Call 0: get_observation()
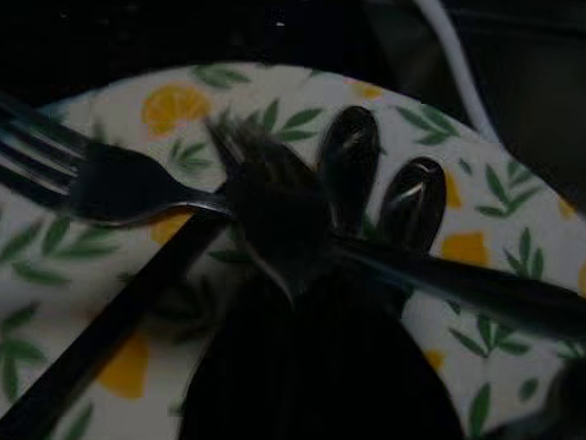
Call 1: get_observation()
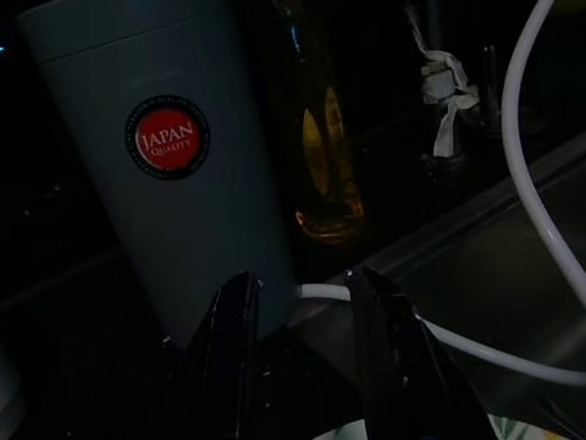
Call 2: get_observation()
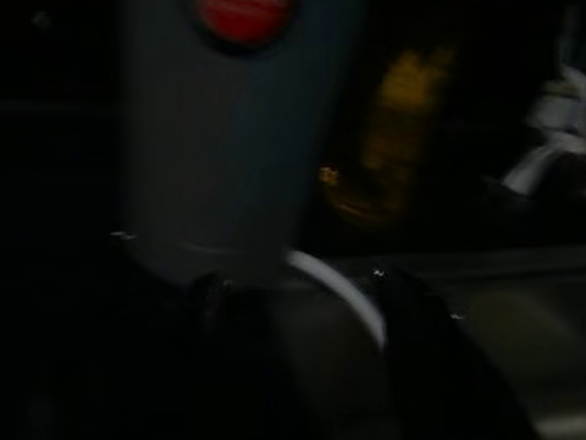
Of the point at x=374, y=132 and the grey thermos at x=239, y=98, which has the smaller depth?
the grey thermos at x=239, y=98
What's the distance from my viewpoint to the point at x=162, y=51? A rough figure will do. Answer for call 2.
19 centimeters
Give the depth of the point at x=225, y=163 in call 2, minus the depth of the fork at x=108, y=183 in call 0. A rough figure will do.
10 centimeters
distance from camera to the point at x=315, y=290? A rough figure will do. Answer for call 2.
33 centimeters
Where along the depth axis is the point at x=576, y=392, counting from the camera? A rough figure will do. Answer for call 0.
13 centimeters
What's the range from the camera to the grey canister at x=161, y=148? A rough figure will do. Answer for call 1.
26 centimeters
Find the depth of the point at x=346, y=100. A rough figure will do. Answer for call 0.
16 centimeters
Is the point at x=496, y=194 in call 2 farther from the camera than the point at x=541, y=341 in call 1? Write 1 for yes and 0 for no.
0
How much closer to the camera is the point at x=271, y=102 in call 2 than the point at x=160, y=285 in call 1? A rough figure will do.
11 centimeters
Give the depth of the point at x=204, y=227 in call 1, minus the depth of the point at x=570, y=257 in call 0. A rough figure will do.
14 centimeters
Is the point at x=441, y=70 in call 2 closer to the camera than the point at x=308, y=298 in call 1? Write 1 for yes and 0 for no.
1
